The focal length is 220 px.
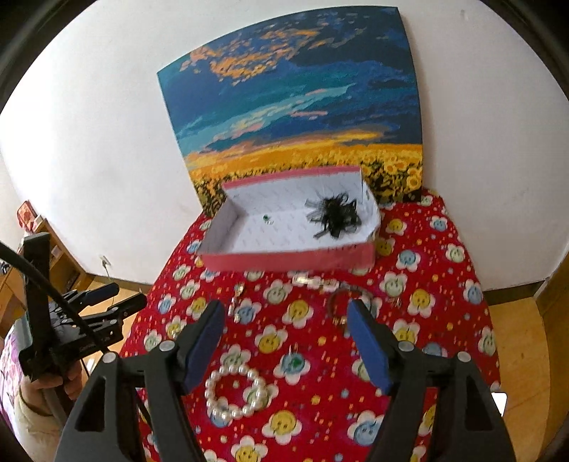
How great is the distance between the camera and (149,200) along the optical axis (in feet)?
1.975

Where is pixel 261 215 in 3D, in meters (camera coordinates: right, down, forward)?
(-0.051, -0.065, 0.453)

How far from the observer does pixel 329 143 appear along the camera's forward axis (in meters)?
0.348

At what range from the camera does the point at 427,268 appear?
0.853ft

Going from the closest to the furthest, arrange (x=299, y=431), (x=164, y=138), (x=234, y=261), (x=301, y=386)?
(x=299, y=431) < (x=301, y=386) < (x=234, y=261) < (x=164, y=138)

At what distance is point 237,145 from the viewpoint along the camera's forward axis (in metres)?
0.386

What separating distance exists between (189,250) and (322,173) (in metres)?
0.309

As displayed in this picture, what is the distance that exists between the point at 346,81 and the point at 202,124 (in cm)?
28.4

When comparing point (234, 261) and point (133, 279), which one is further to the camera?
point (133, 279)

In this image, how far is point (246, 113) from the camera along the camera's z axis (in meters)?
0.342

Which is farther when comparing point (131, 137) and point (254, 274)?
point (131, 137)

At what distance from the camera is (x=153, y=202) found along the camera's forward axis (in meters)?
0.603

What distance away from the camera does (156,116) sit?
0.399 m

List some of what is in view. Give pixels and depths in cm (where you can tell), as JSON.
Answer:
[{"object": "dark bangle", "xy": [343, 302]}, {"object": "pearl bracelet", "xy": [237, 393]}, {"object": "small green stud", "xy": [266, 218], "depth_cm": 42.8}, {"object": "drop earring", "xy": [234, 301], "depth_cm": 30.4}, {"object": "sunflower painting", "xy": [295, 107], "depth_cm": 31.9}, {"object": "red smiley-flower cloth", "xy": [427, 320], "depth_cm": 21.0}]

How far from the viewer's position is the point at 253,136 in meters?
0.369

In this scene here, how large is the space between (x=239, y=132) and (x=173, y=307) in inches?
13.35

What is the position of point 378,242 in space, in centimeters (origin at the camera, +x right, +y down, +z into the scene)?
(14.5, -0.7, 32.0)

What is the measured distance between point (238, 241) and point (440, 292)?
13.72 inches
